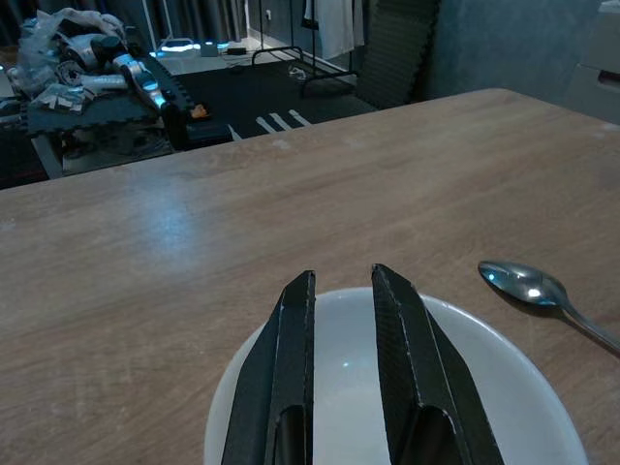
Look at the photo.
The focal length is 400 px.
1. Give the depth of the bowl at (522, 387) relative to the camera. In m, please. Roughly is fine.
0.19 m
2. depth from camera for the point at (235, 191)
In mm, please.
402 mm
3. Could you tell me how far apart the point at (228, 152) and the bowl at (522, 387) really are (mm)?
392 mm
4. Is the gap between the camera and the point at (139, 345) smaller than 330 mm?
Yes
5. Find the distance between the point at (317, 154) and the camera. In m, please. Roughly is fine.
0.47 m
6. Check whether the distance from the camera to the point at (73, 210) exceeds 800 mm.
No
